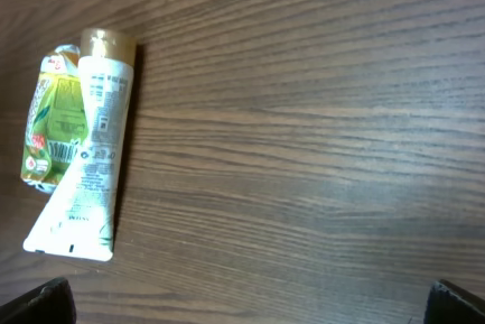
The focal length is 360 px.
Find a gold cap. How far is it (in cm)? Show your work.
Pixel: (110, 44)
Opposite edges: (80, 40), (134, 50)
Size in pixels = sqrt((134 - 80)^2 + (50 - 40)^2) = 55 px
Actual size: about 4.6 cm
Depth = focal length * actual size / size in pixels = 360 * 4.6 / 55 = 30.1 cm
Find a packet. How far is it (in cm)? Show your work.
Pixel: (55, 133)
Opposite edges: (44, 190), (73, 45)
Size in pixels = sqrt((73 - 44)^2 + (190 - 45)^2) = 148 px
Actual size: about 14.1 cm
Depth = focal length * actual size / size in pixels = 360 * 14.1 / 148 = 34.3 cm
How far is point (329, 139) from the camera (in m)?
0.268
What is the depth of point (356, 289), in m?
0.258
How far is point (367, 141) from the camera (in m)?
0.257
